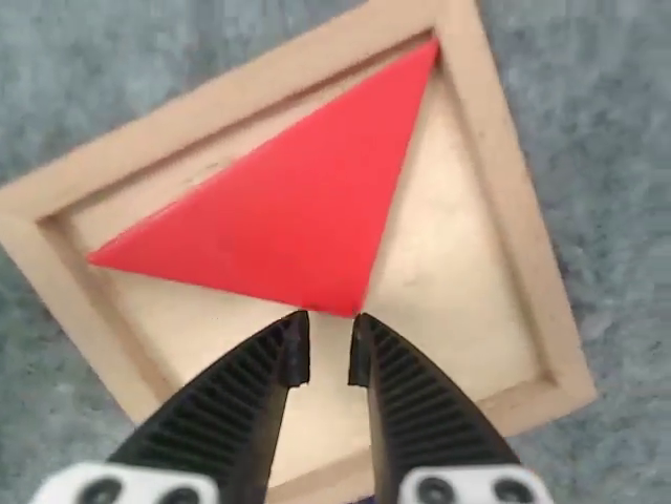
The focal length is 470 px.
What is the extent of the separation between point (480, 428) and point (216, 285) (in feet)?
0.230

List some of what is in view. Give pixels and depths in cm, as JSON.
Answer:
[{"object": "red triangle", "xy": [284, 232], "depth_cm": 11.7}]

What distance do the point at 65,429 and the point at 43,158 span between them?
3.21 inches

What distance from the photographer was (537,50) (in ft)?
0.376

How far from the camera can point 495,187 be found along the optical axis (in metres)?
0.116

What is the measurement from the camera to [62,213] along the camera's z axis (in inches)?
4.47

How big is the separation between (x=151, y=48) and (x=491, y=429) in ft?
0.357

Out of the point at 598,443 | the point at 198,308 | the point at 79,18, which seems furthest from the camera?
the point at 598,443

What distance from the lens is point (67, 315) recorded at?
119mm

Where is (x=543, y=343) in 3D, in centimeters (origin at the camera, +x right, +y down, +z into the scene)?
(5.5, 2.5, 13.3)

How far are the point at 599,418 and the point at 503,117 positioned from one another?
10.6 cm

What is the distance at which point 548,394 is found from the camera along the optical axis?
137 millimetres

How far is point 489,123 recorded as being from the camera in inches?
4.35

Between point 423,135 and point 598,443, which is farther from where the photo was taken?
point 598,443

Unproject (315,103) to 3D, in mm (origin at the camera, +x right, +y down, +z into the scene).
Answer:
(-7, -35, 112)

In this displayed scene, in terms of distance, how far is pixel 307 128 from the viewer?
108 mm

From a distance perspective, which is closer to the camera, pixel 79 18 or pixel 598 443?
pixel 79 18

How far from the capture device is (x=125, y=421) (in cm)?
14.3
